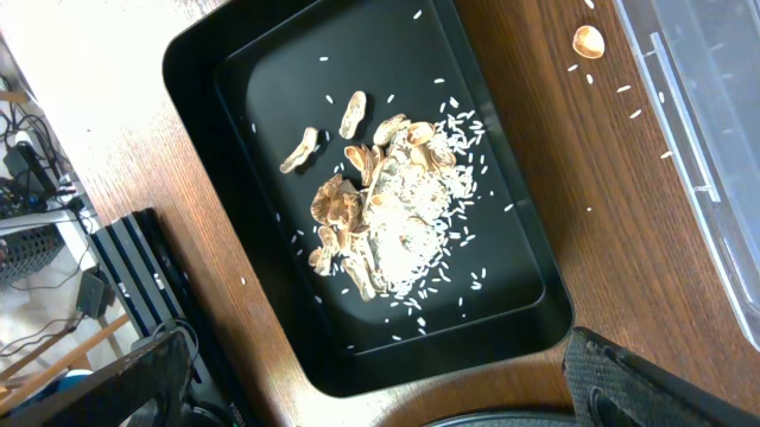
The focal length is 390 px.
Q1. I'm curious how wide the loose scrap located at 587,43 is.
A1. 17 mm.

Q2. So which is further, the tray located at 273,71 or the loose scrap located at 587,43?
A2. The tray.

Q3. Tell me how far into the scene the tub located at 702,107 sits, measured from the camera.
A3. 218 mm.

